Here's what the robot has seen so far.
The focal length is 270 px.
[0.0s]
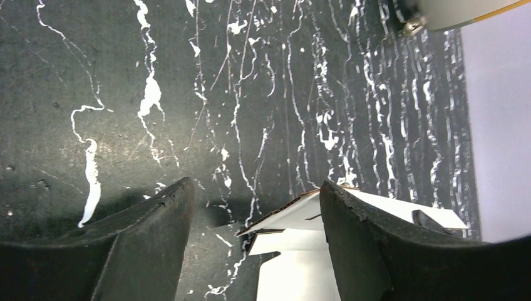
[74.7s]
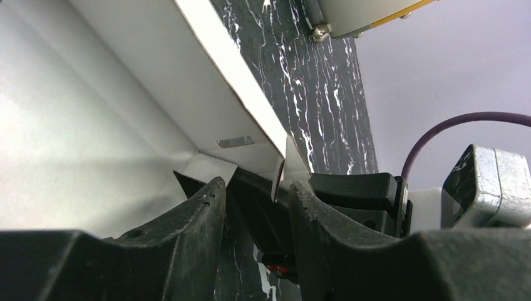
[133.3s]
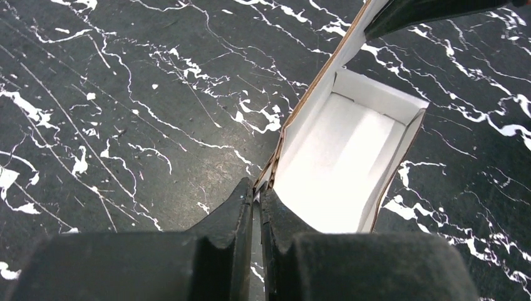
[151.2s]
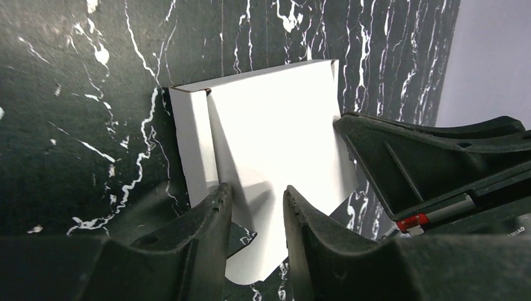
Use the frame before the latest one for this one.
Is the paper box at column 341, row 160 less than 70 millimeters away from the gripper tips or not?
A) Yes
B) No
B) No

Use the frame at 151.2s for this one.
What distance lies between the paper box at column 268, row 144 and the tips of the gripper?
25 millimeters

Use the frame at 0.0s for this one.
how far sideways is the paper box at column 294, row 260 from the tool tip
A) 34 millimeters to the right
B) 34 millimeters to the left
A) 34 millimeters to the right

